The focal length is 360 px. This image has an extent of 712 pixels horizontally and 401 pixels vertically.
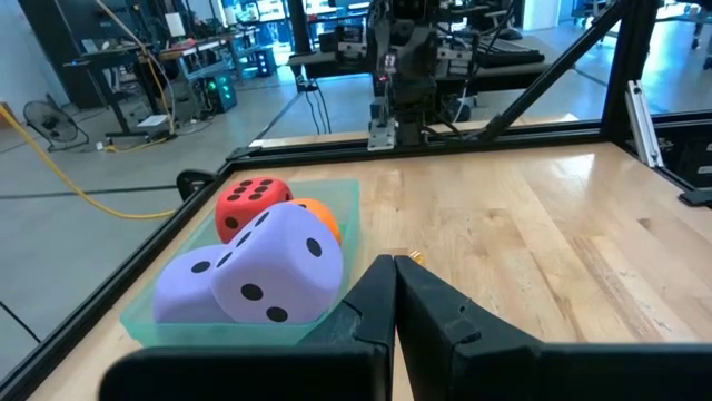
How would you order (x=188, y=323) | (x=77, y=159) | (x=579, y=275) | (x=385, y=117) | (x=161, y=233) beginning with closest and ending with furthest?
(x=188, y=323) → (x=579, y=275) → (x=161, y=233) → (x=385, y=117) → (x=77, y=159)

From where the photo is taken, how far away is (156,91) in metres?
3.95

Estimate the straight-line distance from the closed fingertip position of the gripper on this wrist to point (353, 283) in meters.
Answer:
0.31

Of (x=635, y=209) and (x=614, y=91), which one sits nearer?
(x=635, y=209)

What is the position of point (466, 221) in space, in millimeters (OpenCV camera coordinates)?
(146, 23, 487)

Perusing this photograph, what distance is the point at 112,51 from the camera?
136.62 inches

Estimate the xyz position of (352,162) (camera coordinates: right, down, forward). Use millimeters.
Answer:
(-13, -82, 706)

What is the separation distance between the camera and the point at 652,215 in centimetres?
45.0

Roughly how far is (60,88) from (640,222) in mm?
6250

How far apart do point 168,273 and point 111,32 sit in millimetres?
4670

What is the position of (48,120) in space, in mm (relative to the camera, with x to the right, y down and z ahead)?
(-3458, -927, 3966)

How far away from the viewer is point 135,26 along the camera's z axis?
12.404 ft

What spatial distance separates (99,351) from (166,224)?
0.732 ft

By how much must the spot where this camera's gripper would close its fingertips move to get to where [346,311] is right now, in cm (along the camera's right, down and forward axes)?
(-1.3, 0.2, -3.9)

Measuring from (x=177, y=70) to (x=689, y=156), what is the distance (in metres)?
4.48

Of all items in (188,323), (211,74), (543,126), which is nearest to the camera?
(188,323)

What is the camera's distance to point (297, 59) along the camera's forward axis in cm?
108.7

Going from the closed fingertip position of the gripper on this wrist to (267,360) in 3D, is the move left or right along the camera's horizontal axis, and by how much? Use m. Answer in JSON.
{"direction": "left", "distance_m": 0.019}

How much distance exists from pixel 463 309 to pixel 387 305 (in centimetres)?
1.5

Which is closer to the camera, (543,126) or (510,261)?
(510,261)

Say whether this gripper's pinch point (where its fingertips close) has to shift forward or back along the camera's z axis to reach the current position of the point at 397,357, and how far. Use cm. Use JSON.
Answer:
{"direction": "forward", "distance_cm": 21.1}

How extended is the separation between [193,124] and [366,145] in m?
3.97

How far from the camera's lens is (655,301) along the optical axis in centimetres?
33.7

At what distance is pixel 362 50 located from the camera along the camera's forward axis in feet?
1.52

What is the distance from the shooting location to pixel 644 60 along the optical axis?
58.1 centimetres

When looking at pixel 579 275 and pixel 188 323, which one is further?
pixel 579 275

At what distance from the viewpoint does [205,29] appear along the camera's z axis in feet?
14.80
